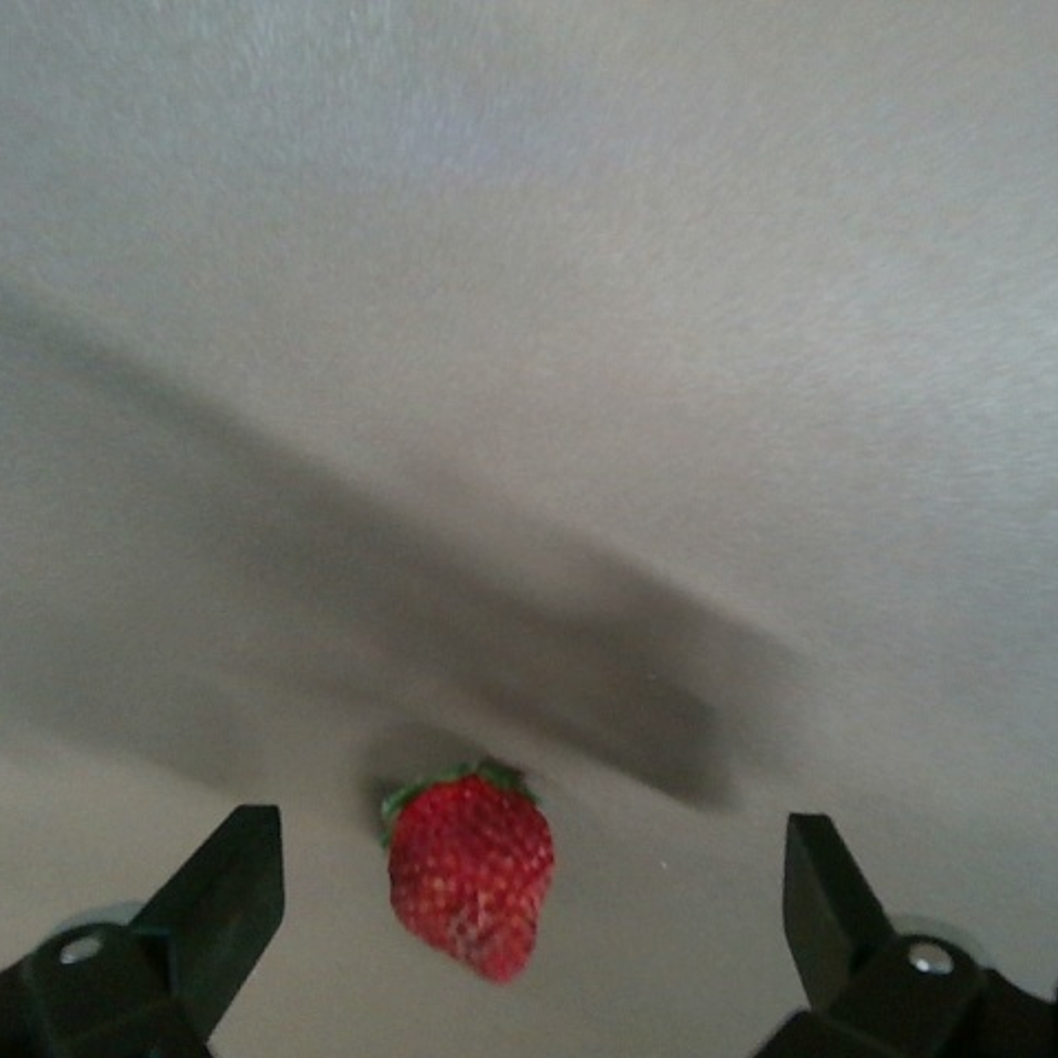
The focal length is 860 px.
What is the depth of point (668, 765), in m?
0.166
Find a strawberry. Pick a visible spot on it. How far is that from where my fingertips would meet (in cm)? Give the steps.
Where the fingertips would meet: at (535, 861), depth ≈ 16.4 cm
Strawberry: at (466, 832), depth ≈ 15.4 cm
Ahead = object depth - fingertip depth = 15.4 - 16.4 = -1.0 cm
Right of the fingertips ≈ -1.2 cm
Down from the fingertips ≈ -0.9 cm
Straight-line distance = √(ahead² + right² + down²) = √((-1.0)² + (-1.2)² + (-0.9)²) = 1.8 cm
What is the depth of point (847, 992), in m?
0.097
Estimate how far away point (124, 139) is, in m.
0.132
